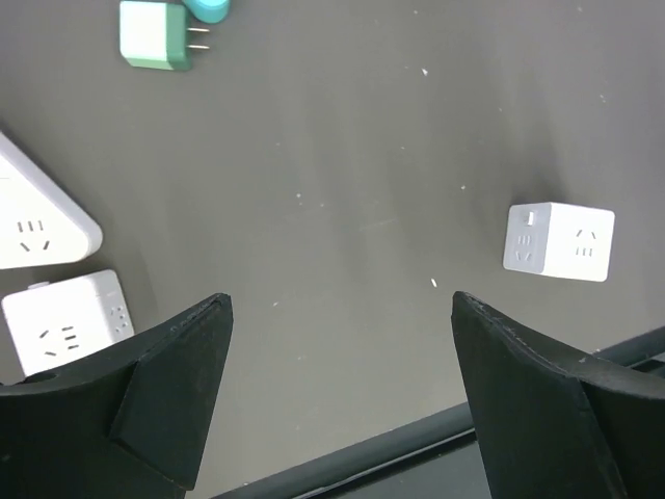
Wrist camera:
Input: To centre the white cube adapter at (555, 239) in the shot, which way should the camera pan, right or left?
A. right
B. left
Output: A.
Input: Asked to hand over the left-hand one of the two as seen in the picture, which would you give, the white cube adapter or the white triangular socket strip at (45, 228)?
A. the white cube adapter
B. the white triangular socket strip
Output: B.
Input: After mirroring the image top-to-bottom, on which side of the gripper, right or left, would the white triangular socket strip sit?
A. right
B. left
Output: B.
